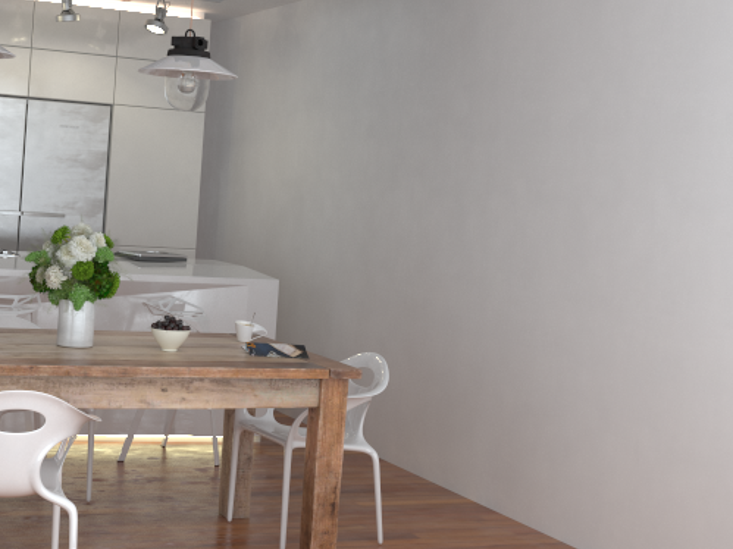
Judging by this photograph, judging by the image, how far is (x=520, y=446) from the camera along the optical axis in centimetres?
573

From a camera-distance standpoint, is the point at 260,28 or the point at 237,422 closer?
the point at 237,422

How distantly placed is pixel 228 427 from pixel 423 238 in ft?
5.41

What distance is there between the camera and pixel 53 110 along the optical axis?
319 inches

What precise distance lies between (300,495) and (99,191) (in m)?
3.21

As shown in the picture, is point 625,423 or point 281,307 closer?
point 625,423

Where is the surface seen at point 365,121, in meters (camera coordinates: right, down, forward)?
(-0.01, -0.83, 7.08)

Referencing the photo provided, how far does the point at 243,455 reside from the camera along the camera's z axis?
5.32m

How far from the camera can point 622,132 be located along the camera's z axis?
5.19 metres

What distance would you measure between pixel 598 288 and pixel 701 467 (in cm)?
85

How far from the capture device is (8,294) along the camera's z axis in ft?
20.4

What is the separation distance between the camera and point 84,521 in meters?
5.06

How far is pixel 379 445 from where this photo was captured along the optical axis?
6831 mm

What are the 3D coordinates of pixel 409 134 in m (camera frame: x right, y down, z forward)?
(0.21, -0.71, 6.65)

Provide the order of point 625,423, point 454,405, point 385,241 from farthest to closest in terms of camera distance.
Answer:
point 385,241, point 454,405, point 625,423

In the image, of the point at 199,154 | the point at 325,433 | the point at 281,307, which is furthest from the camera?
the point at 199,154

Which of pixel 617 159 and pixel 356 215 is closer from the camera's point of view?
pixel 617 159

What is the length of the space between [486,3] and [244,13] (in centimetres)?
294

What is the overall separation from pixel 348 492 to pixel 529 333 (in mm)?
1101

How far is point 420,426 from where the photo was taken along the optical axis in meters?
6.47

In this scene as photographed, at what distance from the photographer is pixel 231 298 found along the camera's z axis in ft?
22.0

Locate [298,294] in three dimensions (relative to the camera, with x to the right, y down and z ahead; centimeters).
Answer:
(-40, 12, 776)

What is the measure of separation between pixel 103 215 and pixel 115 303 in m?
1.99
